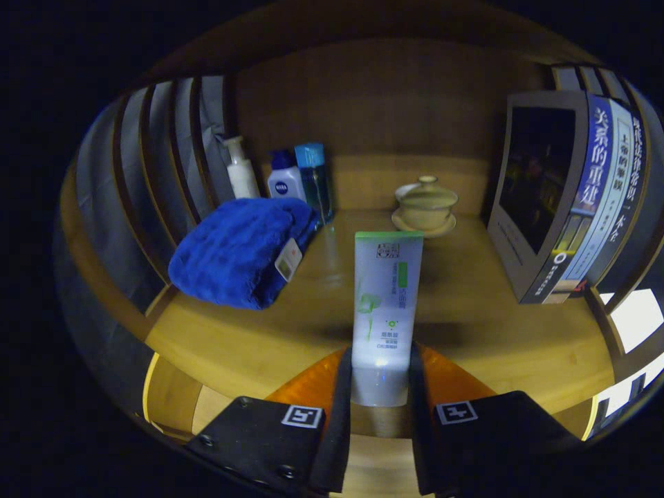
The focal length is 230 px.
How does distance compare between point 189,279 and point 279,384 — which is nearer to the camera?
point 279,384

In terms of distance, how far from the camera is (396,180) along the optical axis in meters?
0.350

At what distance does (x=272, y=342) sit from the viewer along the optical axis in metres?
0.190

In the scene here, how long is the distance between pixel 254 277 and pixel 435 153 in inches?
12.57

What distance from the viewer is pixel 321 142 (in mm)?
341

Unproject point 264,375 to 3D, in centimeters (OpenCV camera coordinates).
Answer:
(-6.5, 12.1, 16.0)

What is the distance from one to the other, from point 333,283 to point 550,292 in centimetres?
23.6

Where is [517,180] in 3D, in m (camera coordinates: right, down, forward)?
(0.198, -0.092, 0.178)

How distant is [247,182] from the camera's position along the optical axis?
0.376m

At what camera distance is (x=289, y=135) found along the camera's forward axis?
0.345 metres

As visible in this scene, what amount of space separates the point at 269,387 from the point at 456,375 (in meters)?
0.147

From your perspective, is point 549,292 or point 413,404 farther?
point 549,292

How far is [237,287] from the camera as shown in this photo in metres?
0.199

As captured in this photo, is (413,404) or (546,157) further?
(546,157)

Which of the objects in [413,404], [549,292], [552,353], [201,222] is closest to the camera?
[413,404]

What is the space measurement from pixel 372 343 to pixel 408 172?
31.7 cm

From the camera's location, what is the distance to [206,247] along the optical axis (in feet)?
0.827

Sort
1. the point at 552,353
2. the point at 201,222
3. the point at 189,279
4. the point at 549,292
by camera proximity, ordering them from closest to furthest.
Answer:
1. the point at 552,353
2. the point at 549,292
3. the point at 189,279
4. the point at 201,222

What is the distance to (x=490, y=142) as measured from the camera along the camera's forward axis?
25.0 centimetres

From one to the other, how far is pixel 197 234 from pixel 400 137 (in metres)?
0.338

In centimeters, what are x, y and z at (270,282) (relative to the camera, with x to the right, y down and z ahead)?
(-6.6, 3.9, 23.1)

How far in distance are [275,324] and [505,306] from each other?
0.233 m

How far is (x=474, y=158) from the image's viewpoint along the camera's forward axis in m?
0.278
